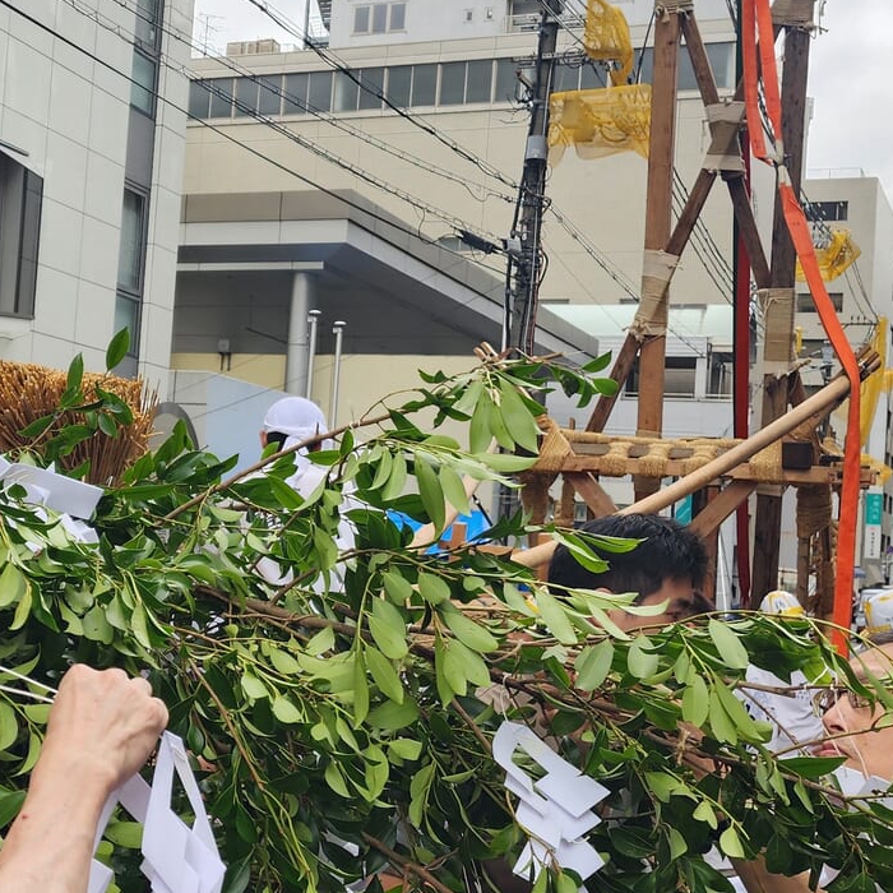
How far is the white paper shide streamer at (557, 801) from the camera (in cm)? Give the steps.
Opposite edges: (505, 721), (536, 880)
Actual span ≈ 17.8 cm
Span in pixels = √((536 - 505)² + (880 - 721)²) = 162 px
Focal length ≈ 1290 px
Distance from the camera = focal length × actual span / span in pixels = 1290 × 17.8 / 162 = 141.7 cm
